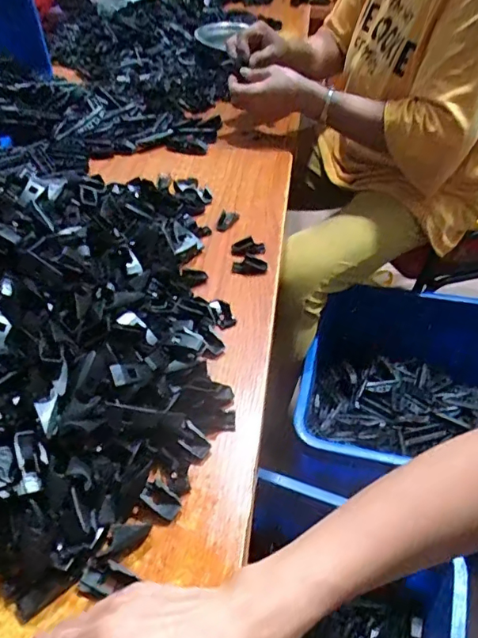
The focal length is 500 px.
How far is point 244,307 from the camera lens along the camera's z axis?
530mm

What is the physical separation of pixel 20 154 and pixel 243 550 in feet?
2.160

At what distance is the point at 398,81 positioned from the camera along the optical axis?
0.860 m

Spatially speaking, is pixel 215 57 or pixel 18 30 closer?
pixel 18 30

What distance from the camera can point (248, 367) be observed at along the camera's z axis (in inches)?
18.28

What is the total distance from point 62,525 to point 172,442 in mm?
98

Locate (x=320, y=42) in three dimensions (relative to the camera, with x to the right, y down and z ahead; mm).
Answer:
(178, -599, 1073)

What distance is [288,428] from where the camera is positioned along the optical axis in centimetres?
80.8

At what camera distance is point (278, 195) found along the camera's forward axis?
714 millimetres

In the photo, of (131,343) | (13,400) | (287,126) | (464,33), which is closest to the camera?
(13,400)

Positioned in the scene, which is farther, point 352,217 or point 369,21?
point 369,21

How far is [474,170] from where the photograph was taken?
0.867 m

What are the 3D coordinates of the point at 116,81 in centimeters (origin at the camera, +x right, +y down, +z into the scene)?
(-26.2, -50.9, 106.0)

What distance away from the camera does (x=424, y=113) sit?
0.758 metres

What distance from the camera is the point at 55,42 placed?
4.316 feet

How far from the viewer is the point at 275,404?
814mm

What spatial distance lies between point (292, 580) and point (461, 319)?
0.879m

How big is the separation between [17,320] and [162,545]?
0.218 m

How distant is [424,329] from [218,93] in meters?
0.651

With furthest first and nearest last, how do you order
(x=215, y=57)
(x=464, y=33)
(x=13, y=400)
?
1. (x=215, y=57)
2. (x=464, y=33)
3. (x=13, y=400)

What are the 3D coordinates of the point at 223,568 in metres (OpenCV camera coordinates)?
(-0.010, 0.168, 0.333)

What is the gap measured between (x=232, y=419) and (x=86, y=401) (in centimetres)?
12.1

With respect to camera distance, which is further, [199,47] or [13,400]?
[199,47]
